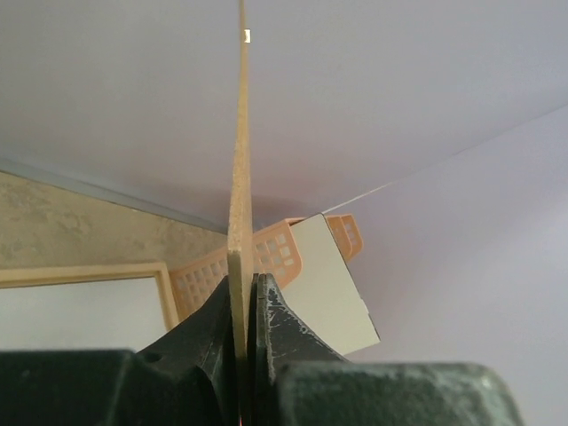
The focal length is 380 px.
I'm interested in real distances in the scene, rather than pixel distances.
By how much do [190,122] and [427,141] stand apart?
18.97 inches

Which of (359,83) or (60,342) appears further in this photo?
(359,83)

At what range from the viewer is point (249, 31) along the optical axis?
0.450 m

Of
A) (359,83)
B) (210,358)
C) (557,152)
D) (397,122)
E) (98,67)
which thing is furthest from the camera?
(557,152)

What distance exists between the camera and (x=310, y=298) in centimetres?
63.7

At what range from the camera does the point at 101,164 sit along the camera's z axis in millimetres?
617

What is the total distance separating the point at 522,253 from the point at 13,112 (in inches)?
34.76

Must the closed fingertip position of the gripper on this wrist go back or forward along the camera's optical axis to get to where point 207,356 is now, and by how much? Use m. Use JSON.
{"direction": "back", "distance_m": 0.074}

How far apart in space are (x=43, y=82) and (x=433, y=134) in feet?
2.185

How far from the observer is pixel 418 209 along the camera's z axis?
2.887ft

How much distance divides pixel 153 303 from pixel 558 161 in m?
0.812

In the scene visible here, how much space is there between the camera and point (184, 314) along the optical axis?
67.5 centimetres

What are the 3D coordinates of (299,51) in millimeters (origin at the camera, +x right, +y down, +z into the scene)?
(20, -208, 495)

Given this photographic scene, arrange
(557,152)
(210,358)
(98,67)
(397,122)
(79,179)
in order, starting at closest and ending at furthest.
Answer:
(210,358), (98,67), (79,179), (397,122), (557,152)

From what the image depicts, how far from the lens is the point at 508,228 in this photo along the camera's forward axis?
0.774 metres

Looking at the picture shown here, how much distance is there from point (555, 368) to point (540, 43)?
0.549 m

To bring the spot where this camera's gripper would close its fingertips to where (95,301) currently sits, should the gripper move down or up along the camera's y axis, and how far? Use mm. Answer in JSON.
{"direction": "down", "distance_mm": 108}

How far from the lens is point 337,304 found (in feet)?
2.065

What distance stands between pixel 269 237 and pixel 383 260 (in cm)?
39.3

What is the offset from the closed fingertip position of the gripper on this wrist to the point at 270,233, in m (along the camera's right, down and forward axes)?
(-0.010, 0.007, 0.458)

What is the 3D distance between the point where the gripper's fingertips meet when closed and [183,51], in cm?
39.2

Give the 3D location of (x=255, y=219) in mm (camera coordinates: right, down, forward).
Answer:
(-74, 17, 963)

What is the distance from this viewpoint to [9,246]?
49.2cm

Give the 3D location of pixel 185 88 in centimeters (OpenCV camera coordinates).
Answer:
(-13.3, -16.7, 50.8)

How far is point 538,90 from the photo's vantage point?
2.292ft

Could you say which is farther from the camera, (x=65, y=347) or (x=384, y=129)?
(x=384, y=129)
